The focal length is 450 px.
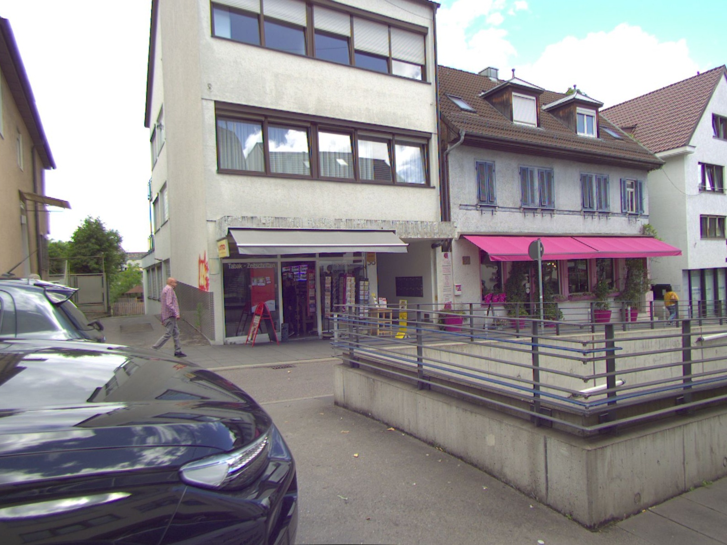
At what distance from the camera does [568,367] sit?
24.6ft

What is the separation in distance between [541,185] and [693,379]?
33.8ft

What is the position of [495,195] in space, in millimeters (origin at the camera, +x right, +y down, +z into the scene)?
(4917, -2772, 16988)

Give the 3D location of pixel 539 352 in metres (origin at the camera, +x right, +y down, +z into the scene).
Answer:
(2.75, 1.20, 7.12)

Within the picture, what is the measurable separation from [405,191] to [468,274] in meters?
3.85

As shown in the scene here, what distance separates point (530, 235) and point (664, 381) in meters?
8.92

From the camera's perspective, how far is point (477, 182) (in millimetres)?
16467

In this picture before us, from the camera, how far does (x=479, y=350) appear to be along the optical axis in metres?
6.44

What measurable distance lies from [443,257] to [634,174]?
12556 mm

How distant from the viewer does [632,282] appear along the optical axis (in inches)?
807

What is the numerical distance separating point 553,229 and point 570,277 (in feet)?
16.8

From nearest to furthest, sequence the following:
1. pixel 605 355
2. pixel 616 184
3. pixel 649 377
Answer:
1. pixel 605 355
2. pixel 649 377
3. pixel 616 184

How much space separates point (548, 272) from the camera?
19381 mm

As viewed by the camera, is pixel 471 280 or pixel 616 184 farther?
pixel 616 184

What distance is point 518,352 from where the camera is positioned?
6.85 meters

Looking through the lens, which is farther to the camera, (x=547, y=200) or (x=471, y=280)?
(x=547, y=200)

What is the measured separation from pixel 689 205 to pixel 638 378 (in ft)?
66.6

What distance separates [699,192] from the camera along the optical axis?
24.6m

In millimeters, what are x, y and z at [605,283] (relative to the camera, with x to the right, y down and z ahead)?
(11366, 489, 21447)

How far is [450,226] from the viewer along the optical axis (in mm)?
14505

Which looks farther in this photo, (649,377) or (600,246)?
(600,246)

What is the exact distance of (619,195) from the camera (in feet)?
69.2

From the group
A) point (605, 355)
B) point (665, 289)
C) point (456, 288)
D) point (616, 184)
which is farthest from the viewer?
point (665, 289)
